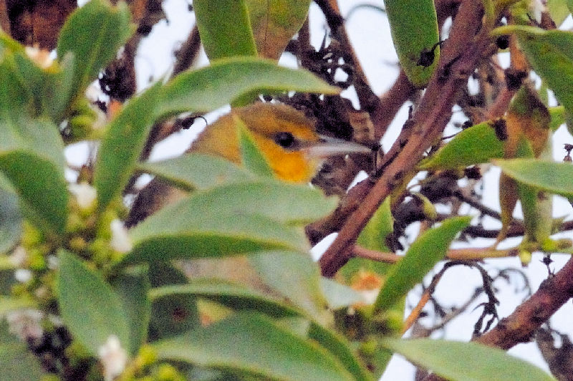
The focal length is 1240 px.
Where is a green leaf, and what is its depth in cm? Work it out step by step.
Position in the image: (246, 204)
Edges: (134, 228), (334, 198)
Size in pixels = sqrt((334 - 134)**2 + (228 - 198)**2) = 202 px
Real size ~ 5.2 cm
Distance = focal length * real size / size in pixels = 1240 * 5.2 / 202 = 31.9 cm
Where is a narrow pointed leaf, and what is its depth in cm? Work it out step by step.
Position in the image: (233, 85)
Edges: (160, 95), (336, 88)
Size in pixels = sqrt((336 - 160)**2 + (95 - 88)**2) = 176 px
Real size ~ 4.7 cm
Distance = focal length * real size / size in pixels = 1240 * 4.7 / 176 = 33.1 cm
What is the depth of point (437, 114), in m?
0.386
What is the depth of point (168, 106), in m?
0.331
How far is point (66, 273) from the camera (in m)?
0.306
